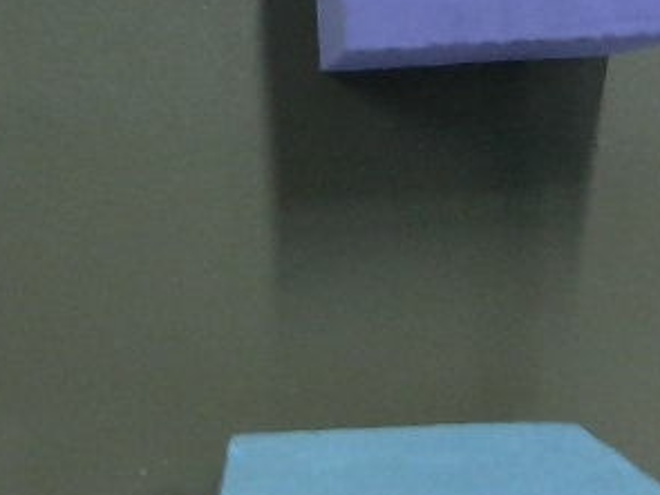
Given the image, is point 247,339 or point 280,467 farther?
point 247,339

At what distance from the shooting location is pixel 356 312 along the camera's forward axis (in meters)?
0.210

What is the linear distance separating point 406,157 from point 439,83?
16 mm

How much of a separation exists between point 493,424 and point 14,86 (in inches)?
4.57

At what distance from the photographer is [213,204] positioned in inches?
8.06

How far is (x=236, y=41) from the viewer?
0.659 feet

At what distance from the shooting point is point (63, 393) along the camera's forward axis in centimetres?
20.7

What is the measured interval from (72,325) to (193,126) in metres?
0.045

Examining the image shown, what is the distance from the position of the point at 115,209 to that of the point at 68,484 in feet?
0.179

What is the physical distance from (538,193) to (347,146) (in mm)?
40

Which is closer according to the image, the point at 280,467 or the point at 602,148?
the point at 280,467

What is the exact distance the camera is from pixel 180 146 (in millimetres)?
203

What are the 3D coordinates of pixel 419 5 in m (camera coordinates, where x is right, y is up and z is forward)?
(0.013, 0.035, 0.145)

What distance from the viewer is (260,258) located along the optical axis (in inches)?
8.14

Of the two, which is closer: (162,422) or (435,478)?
(435,478)

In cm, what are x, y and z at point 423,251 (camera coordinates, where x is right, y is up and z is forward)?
(1.9, -0.1, 20.9)

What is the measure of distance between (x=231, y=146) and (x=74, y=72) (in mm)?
34

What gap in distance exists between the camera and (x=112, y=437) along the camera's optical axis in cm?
20.9

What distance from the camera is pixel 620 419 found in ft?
0.710

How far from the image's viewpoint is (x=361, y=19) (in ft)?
0.475

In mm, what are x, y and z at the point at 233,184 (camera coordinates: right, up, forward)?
(-19, 12, 204)
